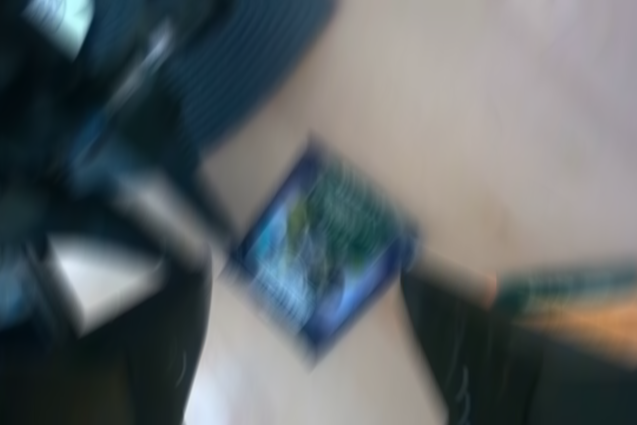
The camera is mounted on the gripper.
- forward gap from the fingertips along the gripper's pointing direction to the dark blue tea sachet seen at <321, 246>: 4.8 cm
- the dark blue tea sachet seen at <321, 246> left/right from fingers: Right by 0.8 cm
